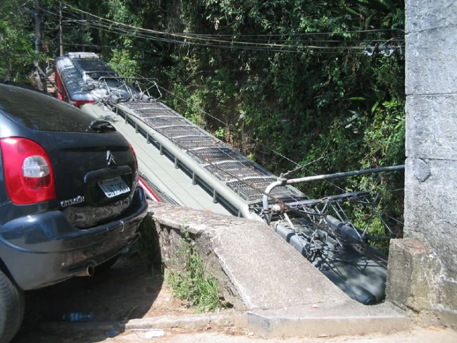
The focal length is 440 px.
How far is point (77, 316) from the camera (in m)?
3.605
